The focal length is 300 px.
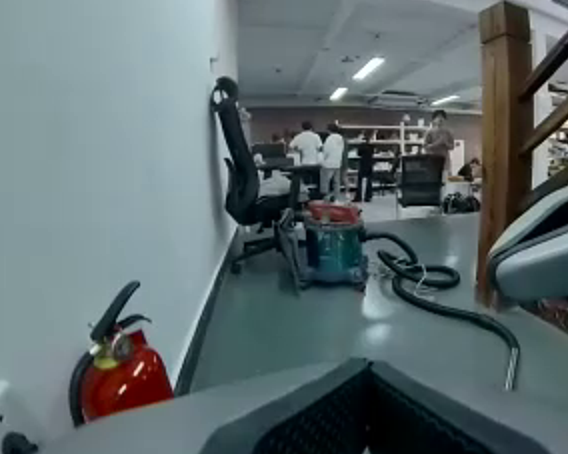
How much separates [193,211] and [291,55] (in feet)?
13.296

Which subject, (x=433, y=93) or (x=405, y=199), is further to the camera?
(x=433, y=93)

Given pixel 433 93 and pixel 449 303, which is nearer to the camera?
pixel 449 303

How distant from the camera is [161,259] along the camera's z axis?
0.870 metres

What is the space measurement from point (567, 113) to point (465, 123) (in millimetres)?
4374

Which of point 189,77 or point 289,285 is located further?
point 289,285

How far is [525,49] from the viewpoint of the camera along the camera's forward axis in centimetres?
82.3

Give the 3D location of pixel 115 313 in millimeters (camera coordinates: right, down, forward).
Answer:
(-239, 118, 410)

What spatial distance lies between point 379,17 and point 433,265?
338.7 cm

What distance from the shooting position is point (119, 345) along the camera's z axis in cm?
37.6

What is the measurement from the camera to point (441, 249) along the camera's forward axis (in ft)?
6.532

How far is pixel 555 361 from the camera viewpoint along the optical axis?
691 mm

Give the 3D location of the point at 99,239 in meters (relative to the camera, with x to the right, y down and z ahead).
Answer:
(-0.342, 0.023, 0.544)

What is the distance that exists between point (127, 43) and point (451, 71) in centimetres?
489.0

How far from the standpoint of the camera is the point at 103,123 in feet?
1.856

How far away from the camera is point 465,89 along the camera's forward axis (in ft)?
13.504

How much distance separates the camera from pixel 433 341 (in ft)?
3.234

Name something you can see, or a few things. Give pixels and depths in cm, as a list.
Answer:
- chair (243, 183): 173.9 cm
- small vacuum (331, 247): 152.7 cm
